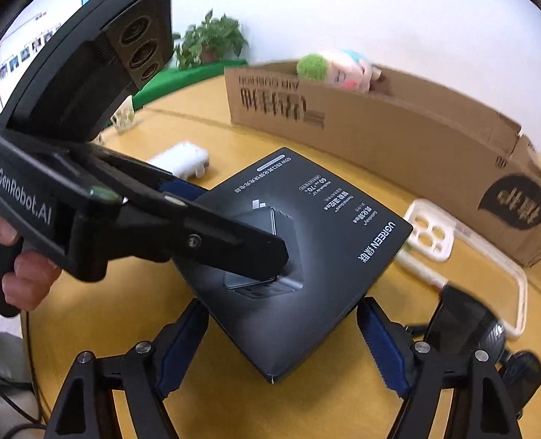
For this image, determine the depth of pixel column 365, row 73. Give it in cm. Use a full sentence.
Along the camera's viewing axis, pixel column 365, row 73 is 30.1 centimetres out.
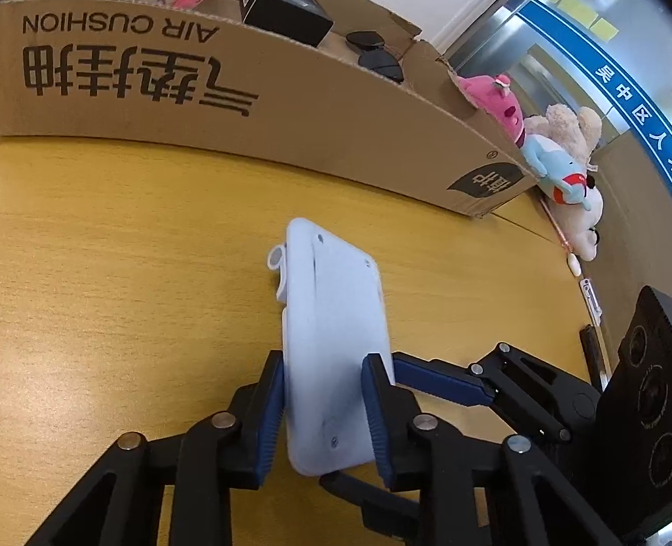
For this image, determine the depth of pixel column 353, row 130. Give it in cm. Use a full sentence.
Along the camera's viewing axis, pixel column 353, row 130 is 17.0 centimetres out.
